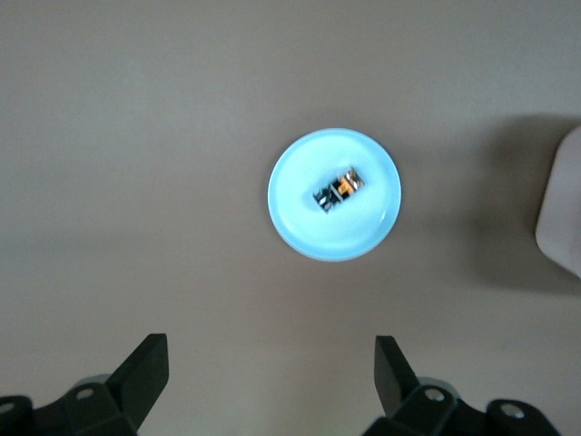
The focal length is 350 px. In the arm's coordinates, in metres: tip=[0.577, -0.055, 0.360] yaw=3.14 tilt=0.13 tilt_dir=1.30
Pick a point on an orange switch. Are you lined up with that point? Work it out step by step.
Orange switch: at (339, 190)
Spot straight below the gripper: (294, 213)
Gap right in the image ≈ 0.062 m
Gap up in the image ≈ 0.036 m
Image right, in the arm's axes = (cos(yaw), sin(yaw)) = (cos(3.14), sin(3.14)) = (-1.000, 0.002)
Image up, in the arm's axes = (-sin(yaw), cos(yaw)) = (-0.002, -1.000)
Move = gap right × image right + gap up × image up = 0.062 × (-1.000, 0.002) + 0.036 × (-0.002, -1.000) = (-0.062, -0.036) m
Goal = tip + move = (0.577, -0.055) + (-0.062, -0.036) = (0.515, -0.091) m
Distance to move = √((-0.062)² + (-0.036)²) = 0.072 m
Lined up (within 0.02 m)? 0.072 ≥ 0.02, so no
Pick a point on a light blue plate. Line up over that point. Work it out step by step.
Light blue plate: at (309, 232)
Spot straight below the gripper: (294, 213)
Gap right in the image ≈ 0.021 m
Gap up in the image ≈ -0.029 m
Image right, in the arm's axes = (cos(yaw), sin(yaw)) = (cos(3.14), sin(3.14)) = (-1.000, 0.002)
Image up, in the arm's axes = (-sin(yaw), cos(yaw)) = (-0.002, -1.000)
Move = gap right × image right + gap up × image up = 0.021 × (-1.000, 0.002) + (-0.029) × (-0.002, -1.000) = (-0.021, 0.029) m
Goal = tip + move = (0.577, -0.055) + (-0.021, 0.029) = (0.556, -0.026) m
Distance to move = √((-0.021)² + 0.029²) = 0.036 m
Lined up before moving (within 0.02 m)? 0.036 ≥ 0.02, so no
